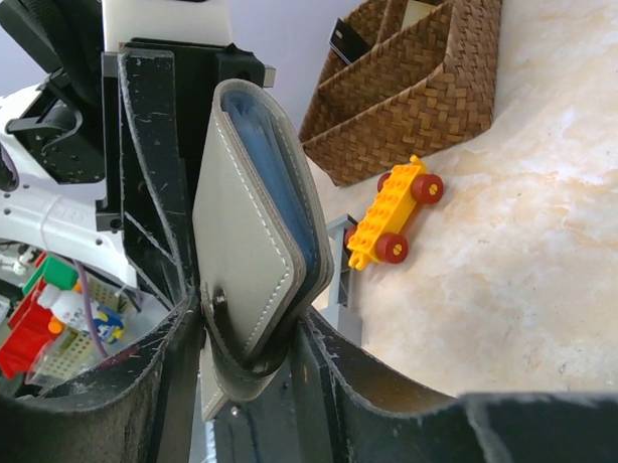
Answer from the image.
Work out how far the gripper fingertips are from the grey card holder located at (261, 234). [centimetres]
4.6 centimetres in a straight line.
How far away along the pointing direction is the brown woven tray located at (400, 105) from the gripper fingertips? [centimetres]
About 27.3 centimetres along the axis.
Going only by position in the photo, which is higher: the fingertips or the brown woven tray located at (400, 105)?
In the photo, the brown woven tray located at (400, 105) appears higher than the fingertips.
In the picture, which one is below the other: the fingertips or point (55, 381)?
Point (55, 381) appears below the fingertips in the picture.
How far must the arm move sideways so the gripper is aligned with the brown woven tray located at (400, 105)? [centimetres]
It comes to 13.6 centimetres to the right.
